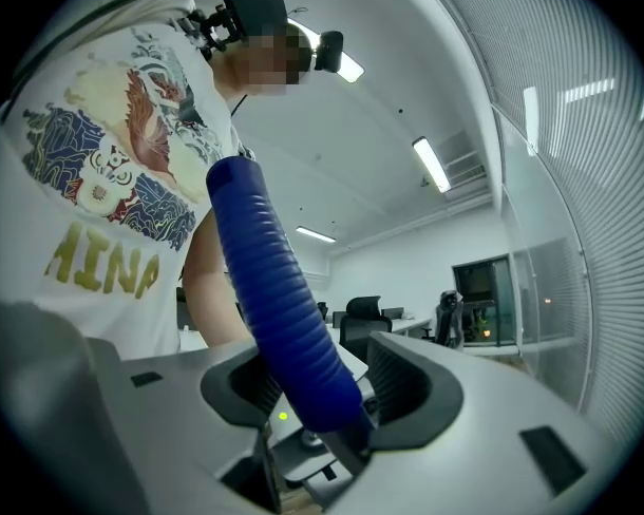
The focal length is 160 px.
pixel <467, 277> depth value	8.3 ft
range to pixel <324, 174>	9.2 ft
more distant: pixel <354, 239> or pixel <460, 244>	pixel <354, 239>
